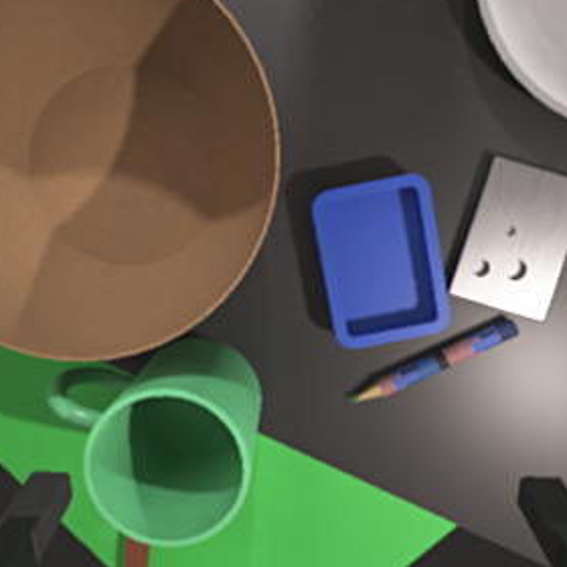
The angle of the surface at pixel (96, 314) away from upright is 22°.
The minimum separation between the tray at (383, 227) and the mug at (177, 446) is 57 millimeters.
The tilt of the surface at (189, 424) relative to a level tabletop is 0°.
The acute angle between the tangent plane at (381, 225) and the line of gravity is 90°.
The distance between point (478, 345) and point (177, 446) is 199 millimeters.
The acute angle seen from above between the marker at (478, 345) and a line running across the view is 26°.
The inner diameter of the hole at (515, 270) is 13 millimeters.
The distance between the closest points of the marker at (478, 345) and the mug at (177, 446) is 56 millimeters.
